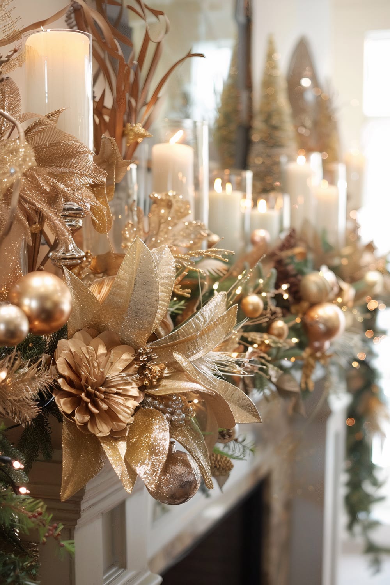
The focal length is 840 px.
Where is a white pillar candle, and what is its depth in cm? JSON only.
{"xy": [61, 80], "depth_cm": 91.4}
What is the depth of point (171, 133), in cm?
123.5
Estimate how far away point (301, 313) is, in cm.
137.4
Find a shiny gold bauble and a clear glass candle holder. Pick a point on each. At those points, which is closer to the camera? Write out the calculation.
Shiny gold bauble: at (177, 478), depth ~ 82.2 cm
Clear glass candle holder: at (182, 162), depth ~ 122.7 cm
Comparison: 82.2 < 122.7
Closer: shiny gold bauble
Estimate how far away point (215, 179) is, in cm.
143.7
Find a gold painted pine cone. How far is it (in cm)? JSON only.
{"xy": [98, 383], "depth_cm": 79.1}
